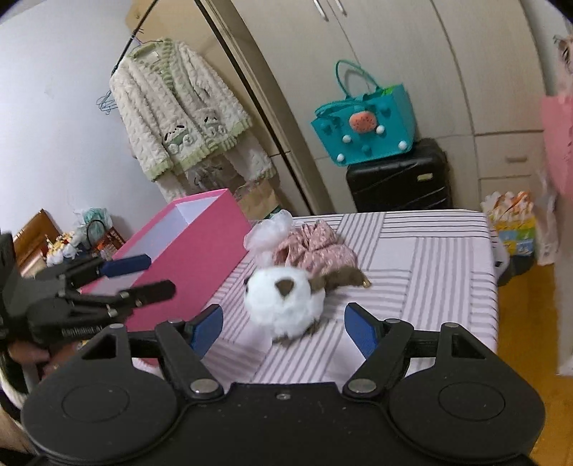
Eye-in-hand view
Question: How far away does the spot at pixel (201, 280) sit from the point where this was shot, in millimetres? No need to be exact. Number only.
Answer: 384

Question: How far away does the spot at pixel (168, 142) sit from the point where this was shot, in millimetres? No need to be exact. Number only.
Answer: 982

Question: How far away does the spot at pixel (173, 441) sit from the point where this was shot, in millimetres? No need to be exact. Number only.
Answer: 37

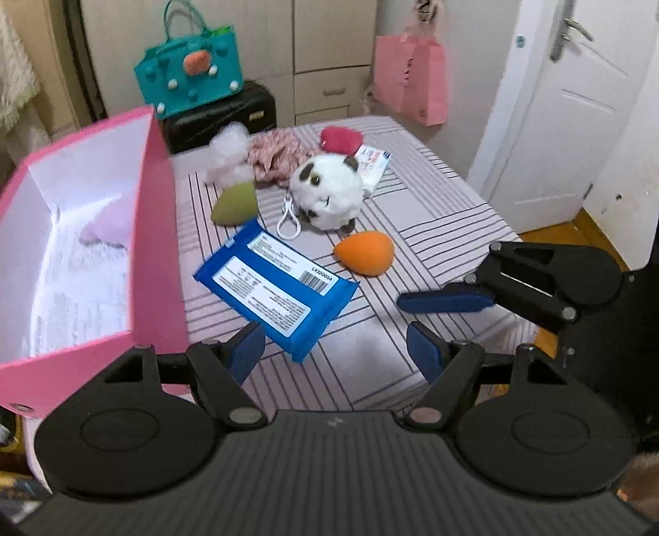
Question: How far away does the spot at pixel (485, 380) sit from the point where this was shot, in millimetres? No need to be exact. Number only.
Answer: 87

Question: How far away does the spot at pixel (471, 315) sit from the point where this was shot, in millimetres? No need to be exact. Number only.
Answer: 261

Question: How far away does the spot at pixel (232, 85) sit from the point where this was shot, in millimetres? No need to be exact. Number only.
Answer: 773

